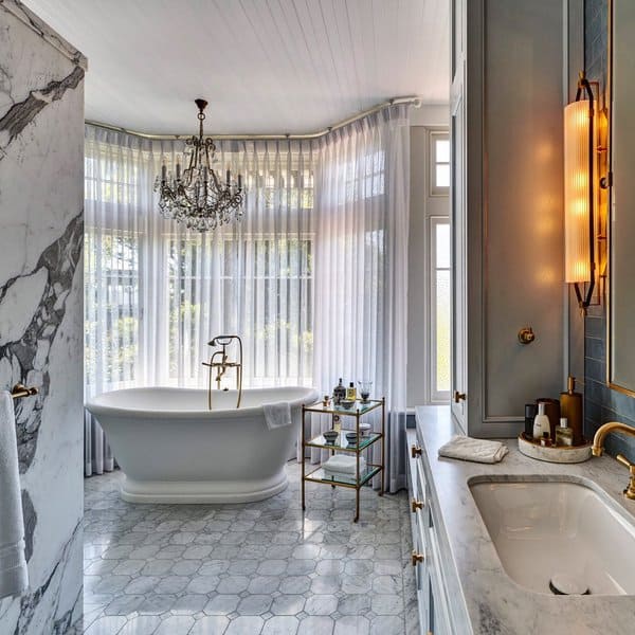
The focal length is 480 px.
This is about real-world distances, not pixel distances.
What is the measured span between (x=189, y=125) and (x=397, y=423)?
292 centimetres

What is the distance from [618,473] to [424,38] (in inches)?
97.0

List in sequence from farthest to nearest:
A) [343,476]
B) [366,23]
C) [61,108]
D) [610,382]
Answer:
[343,476]
[366,23]
[61,108]
[610,382]

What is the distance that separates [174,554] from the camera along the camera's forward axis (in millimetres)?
2623

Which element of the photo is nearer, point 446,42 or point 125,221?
point 446,42

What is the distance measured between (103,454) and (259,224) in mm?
2297

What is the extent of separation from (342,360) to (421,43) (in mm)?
2219

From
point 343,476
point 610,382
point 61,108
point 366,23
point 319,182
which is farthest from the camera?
point 319,182

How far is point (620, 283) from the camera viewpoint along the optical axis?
4.35 feet

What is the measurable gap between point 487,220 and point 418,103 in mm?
2088

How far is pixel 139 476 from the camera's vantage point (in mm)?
3373

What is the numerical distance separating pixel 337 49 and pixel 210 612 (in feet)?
9.91

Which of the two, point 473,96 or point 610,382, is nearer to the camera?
point 610,382

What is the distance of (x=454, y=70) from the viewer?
218 cm

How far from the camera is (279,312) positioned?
13.6 feet

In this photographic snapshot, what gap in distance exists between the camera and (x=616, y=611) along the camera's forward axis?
0.72 metres

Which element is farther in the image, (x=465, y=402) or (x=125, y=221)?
(x=125, y=221)

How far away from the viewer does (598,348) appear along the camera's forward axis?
5.18 ft

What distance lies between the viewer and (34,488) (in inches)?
61.5

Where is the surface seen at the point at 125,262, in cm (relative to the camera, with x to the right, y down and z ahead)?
(-162, -46, 409)

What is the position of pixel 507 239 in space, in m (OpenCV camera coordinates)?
(0.71, -0.29, 1.81)

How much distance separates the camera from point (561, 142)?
1.78 metres

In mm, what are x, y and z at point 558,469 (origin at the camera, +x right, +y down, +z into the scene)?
(682, 430, 1372)
